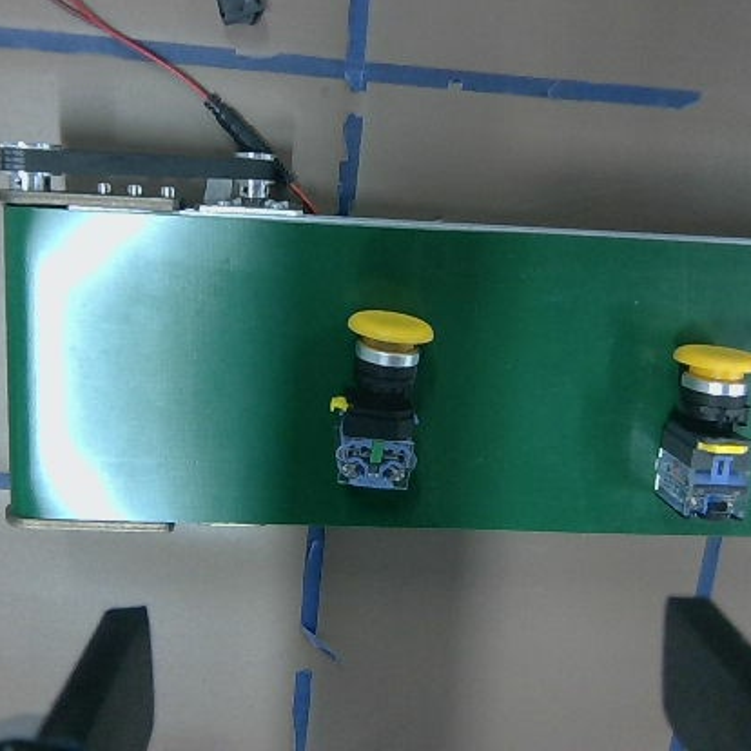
Operator: In which lateral direction, left or right, does the yellow-capped button at (x=711, y=361) sit relative to the gripper?
Robot: right
Operator: How far forward along the gripper's pointing direction does the yellow-capped button at (x=711, y=361) sit relative to the gripper's fingertips (centimeters)? Number only.
Robot: 23
